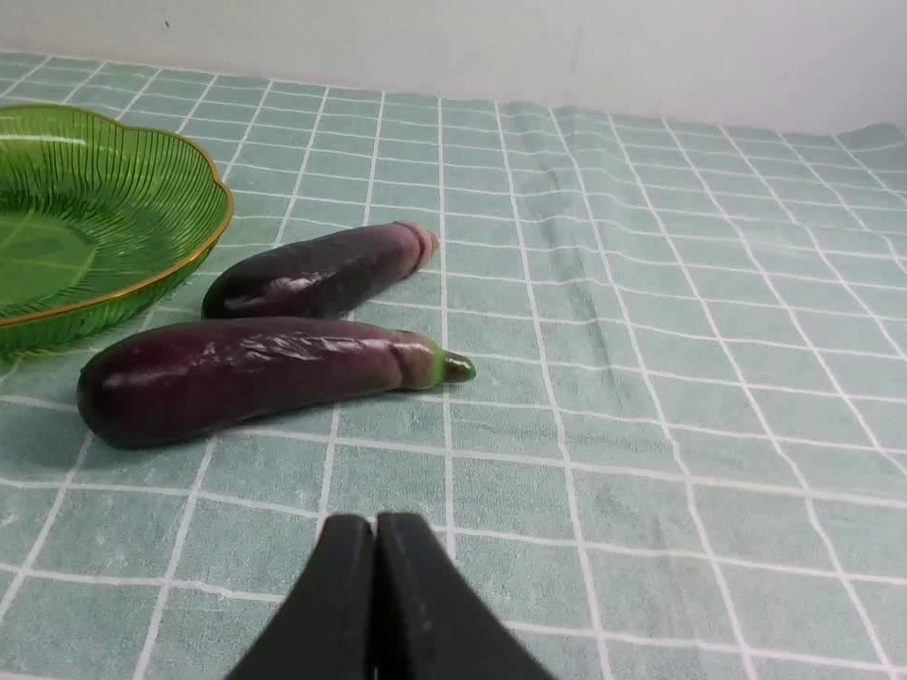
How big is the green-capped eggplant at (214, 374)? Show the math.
Physical size ≈ 14.2 cm
Edge pixels: (77, 403), (413, 333)
Size in pixels = sqrt((413 - 77)^2 + (403 - 333)^2) = 343 px
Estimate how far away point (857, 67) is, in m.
0.689
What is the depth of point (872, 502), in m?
0.343
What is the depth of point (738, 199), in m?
0.589
